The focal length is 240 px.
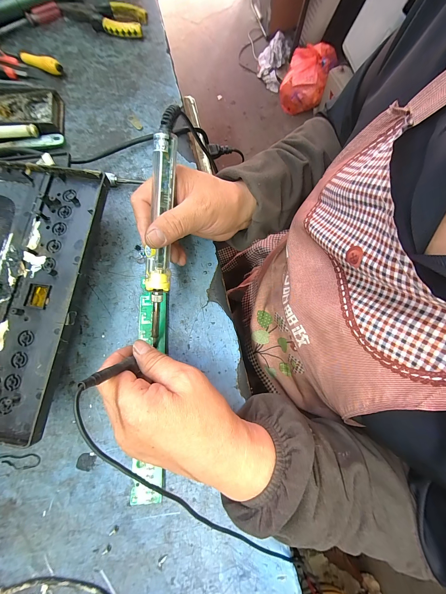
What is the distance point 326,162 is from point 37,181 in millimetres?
352

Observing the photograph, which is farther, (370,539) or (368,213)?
(370,539)

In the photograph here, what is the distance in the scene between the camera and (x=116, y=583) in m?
0.237

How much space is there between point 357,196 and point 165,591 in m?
0.400

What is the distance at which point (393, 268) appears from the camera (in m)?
0.151

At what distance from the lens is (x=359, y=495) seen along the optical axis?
0.693 feet

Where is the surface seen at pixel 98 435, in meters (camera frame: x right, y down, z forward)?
(-0.138, 0.154, 0.269)

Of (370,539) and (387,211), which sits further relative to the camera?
(370,539)

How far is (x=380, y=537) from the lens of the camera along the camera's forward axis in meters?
0.204

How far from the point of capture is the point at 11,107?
362mm

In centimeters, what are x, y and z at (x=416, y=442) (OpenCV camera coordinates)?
(14.5, 10.9, 18.1)

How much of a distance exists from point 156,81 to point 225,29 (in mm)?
1881

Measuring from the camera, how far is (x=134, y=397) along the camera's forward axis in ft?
0.585

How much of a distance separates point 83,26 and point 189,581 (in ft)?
2.600

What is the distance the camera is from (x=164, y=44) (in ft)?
1.317

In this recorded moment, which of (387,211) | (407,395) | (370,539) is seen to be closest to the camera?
(387,211)

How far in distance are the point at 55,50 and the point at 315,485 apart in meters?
0.698

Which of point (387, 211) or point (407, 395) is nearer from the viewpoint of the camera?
point (387, 211)

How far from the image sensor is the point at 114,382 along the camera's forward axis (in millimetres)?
188

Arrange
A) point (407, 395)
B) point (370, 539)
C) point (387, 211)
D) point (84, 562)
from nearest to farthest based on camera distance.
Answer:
point (387, 211) → point (407, 395) → point (370, 539) → point (84, 562)

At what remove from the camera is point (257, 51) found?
154.0 cm

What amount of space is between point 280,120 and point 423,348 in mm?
1592

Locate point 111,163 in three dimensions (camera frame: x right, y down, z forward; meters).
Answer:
(-0.160, -0.192, 0.347)
